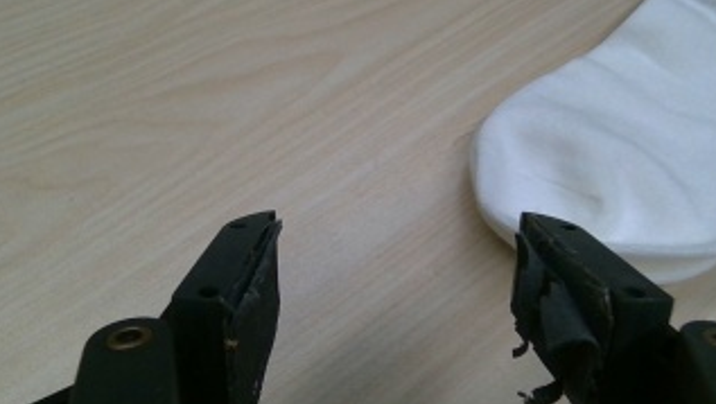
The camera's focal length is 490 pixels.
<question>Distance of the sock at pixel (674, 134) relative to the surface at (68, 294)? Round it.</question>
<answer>20 cm</answer>
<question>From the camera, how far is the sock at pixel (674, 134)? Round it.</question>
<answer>17 cm</answer>
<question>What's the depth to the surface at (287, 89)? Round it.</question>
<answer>18 cm</answer>
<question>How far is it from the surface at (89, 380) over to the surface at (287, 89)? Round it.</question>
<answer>14 cm</answer>
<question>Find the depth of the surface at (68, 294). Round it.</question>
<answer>13 cm</answer>
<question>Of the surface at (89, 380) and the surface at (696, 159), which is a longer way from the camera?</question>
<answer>The surface at (696, 159)</answer>
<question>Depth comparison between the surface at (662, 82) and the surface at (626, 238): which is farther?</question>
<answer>The surface at (662, 82)</answer>
